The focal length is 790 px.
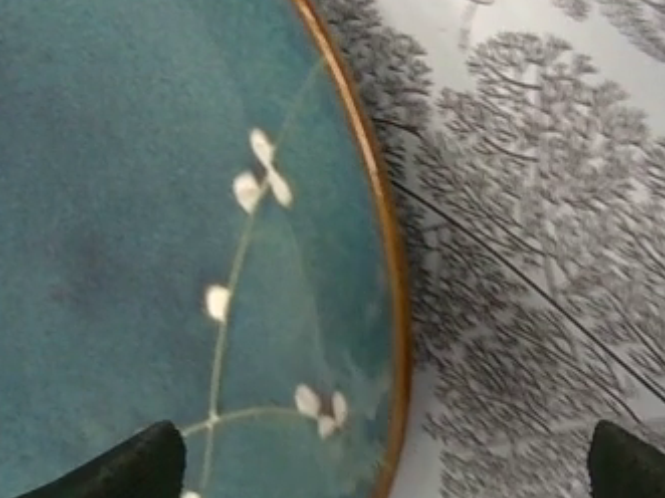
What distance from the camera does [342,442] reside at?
0.172 metres

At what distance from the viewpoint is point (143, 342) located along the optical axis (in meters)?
0.198

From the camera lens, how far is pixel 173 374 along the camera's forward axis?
7.73 inches

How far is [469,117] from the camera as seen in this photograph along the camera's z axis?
0.502ft

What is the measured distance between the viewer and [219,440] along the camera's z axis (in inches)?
7.64

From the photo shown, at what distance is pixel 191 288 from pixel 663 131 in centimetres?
10.7

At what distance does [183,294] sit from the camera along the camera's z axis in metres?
0.187

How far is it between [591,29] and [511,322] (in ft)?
0.192

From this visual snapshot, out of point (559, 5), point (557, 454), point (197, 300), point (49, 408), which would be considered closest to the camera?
point (559, 5)

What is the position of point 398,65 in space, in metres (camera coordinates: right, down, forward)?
(0.013, -0.035, 0.157)

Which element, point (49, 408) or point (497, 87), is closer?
point (497, 87)

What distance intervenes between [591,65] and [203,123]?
0.256 ft

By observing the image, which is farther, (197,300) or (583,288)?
(197,300)

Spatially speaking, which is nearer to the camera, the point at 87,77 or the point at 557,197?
the point at 557,197

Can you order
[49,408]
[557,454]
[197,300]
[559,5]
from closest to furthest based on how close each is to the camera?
[559,5] → [557,454] → [197,300] → [49,408]

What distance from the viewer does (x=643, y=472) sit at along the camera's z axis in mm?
104

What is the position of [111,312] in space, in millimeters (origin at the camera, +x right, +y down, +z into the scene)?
(-55, 16, 200)

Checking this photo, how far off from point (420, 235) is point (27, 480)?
0.483 feet

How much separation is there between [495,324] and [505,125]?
0.135 feet

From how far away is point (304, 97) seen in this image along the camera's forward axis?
154 millimetres

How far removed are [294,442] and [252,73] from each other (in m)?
0.082

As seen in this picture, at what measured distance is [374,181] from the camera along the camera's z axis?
0.148 m

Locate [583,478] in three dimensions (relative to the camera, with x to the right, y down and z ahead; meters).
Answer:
(0.054, 0.050, 0.163)
